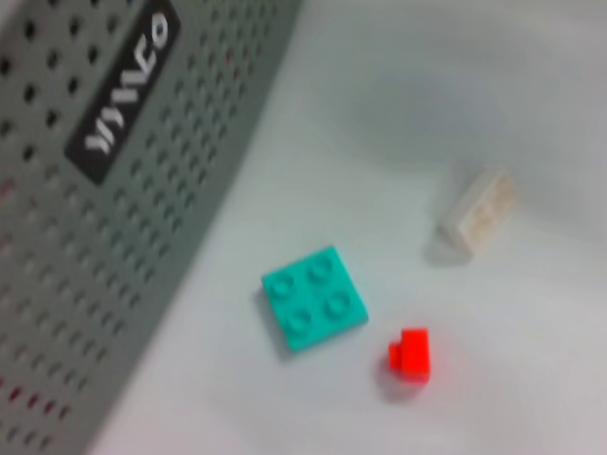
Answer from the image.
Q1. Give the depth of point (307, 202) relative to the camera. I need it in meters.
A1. 0.277 m.

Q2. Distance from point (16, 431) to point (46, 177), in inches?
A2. 2.9 in.

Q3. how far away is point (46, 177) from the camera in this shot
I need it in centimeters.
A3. 16.5 cm.

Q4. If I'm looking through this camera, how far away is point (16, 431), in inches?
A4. 7.4 in.

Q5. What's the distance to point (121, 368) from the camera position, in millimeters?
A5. 235 mm.

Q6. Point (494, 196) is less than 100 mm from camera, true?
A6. No.

